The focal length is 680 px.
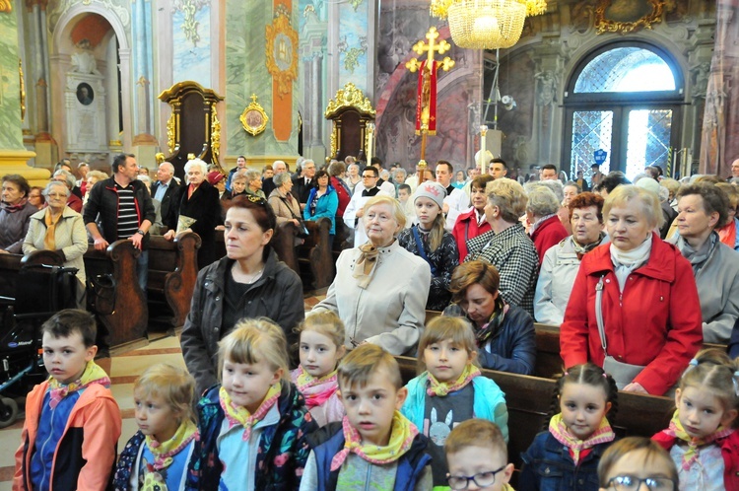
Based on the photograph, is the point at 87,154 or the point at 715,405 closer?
the point at 715,405

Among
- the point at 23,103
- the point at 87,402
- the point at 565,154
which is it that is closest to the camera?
the point at 87,402

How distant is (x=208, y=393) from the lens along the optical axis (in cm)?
248

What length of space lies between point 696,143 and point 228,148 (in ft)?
37.2

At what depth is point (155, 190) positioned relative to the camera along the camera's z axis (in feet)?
30.7

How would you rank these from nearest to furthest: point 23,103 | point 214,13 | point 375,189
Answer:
point 375,189, point 214,13, point 23,103

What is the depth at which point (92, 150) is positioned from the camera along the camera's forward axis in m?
16.8

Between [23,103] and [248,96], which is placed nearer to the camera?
[248,96]

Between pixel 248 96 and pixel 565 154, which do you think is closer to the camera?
pixel 248 96

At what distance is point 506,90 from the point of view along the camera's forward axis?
1797 centimetres

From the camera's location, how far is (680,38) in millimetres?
16234

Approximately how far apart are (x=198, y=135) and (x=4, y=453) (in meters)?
7.70

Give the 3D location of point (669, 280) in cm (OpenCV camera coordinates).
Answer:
(124, 14, 279)

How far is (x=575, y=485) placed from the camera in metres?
2.23

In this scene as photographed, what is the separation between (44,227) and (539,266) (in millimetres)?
4006

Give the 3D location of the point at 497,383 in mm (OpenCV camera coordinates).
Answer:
(535, 577, 2834)

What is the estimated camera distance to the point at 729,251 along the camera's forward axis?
133 inches

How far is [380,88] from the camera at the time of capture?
53.4ft

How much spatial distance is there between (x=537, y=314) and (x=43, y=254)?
3.66 meters

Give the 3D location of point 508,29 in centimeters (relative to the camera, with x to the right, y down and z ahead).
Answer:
(236, -367, 1145)

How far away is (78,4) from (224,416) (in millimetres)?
15605

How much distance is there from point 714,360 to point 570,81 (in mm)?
16459

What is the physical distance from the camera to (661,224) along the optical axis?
9.76 feet
